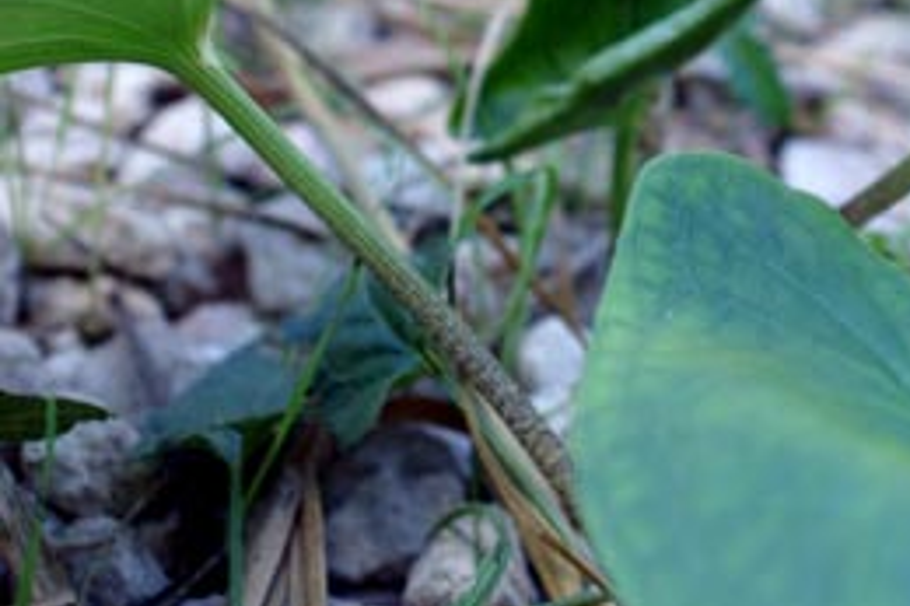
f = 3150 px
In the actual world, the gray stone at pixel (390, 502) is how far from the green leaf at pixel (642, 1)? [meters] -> ~0.069m
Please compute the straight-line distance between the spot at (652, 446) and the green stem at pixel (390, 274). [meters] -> ~0.069m
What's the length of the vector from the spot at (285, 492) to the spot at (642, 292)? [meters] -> ~0.082m
